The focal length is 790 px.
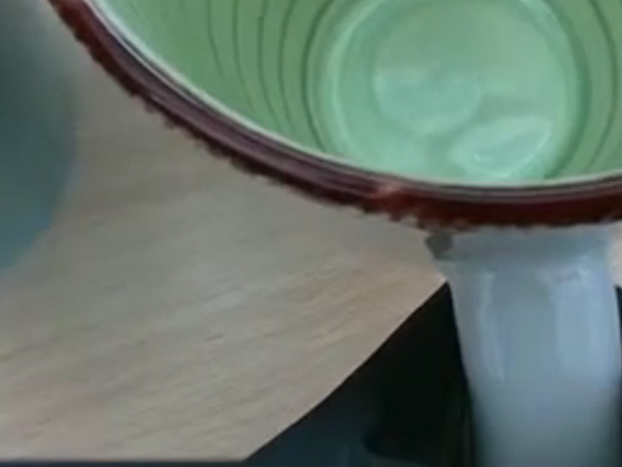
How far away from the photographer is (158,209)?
17.1 centimetres

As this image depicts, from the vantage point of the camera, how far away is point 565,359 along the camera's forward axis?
0.259 feet

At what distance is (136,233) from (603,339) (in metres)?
0.11

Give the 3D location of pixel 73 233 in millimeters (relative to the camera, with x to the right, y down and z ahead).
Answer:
(-47, 0, 170)

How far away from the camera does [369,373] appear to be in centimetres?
7.6

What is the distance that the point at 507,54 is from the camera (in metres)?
0.16

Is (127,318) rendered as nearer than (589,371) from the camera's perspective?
No

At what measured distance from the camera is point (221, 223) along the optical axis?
0.17 m

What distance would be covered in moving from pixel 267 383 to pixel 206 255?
29mm

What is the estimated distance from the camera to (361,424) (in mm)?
66

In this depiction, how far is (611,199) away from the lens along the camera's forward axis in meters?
0.06

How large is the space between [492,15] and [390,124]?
0.102ft

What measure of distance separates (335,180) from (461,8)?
10.3 centimetres

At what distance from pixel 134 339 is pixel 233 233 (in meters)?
0.03

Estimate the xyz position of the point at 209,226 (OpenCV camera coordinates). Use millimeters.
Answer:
(-20, -2, 171)

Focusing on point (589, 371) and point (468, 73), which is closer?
point (589, 371)

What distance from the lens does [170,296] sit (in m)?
0.17

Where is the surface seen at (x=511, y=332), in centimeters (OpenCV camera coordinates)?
(2.1, 1.0, 8.0)

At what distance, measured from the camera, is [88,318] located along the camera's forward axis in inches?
6.62

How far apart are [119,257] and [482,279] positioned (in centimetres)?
10.4
